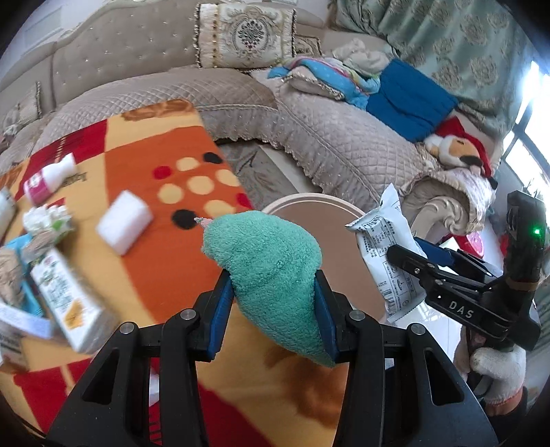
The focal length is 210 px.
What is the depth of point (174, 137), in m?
0.316
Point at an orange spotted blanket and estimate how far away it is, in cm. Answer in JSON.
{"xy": [262, 394], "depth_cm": 13.3}
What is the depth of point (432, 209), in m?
0.496
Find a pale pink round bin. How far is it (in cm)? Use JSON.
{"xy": [323, 215], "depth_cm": 40.4}
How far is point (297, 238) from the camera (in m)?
0.119
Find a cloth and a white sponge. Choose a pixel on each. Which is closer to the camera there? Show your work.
Cloth: pixel (272, 260), depth ≈ 10.6 cm
White sponge: pixel (124, 221), depth ≈ 17.4 cm
Compare the depths: 10.6 < 17.4
Closer to the camera: cloth
